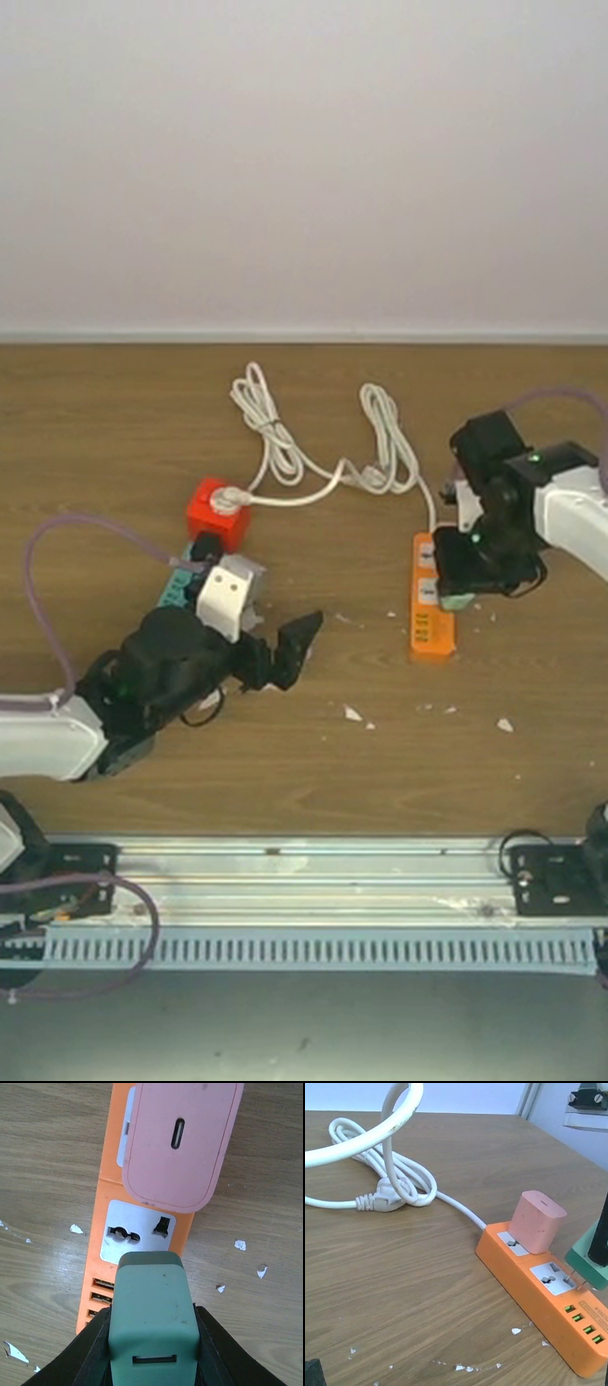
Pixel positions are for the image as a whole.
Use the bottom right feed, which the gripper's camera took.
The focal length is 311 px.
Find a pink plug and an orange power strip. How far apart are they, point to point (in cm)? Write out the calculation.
Pink plug: at (536, 1222), depth: about 27.1 cm
Orange power strip: at (551, 1293), depth: about 25.6 cm
Gap across the image: about 6.2 cm
Depth gap = 27.1 - 25.6 = 1.5 cm
Distance = sqrt(gap across the image^2 + depth gap^2) = sqrt(6.2^2 + 1.5^2) = 6.4 cm
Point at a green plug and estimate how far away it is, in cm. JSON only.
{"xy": [601, 1275], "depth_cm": 23.9}
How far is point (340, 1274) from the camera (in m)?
0.253
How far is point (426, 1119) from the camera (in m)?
0.550
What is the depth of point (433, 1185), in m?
0.348
